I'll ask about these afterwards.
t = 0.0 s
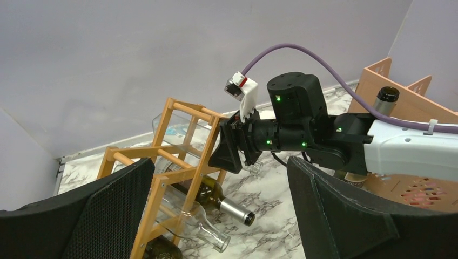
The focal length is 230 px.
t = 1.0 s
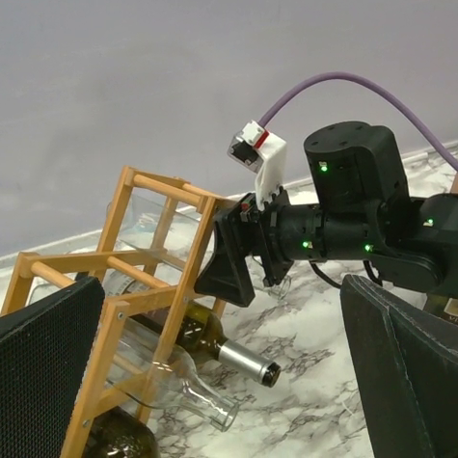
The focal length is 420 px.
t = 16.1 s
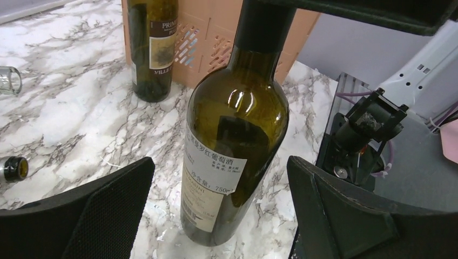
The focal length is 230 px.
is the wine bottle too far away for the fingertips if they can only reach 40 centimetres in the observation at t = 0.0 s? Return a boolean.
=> false
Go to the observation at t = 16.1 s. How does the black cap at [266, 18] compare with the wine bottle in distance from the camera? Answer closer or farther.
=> closer
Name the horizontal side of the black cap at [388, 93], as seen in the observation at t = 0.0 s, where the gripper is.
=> left
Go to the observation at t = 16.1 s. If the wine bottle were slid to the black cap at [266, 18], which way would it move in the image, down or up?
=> up
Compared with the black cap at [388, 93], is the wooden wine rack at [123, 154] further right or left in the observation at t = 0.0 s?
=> left
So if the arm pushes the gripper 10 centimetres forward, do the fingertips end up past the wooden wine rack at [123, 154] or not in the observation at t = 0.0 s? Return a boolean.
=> false
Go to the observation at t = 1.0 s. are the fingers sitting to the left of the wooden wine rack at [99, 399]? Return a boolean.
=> false
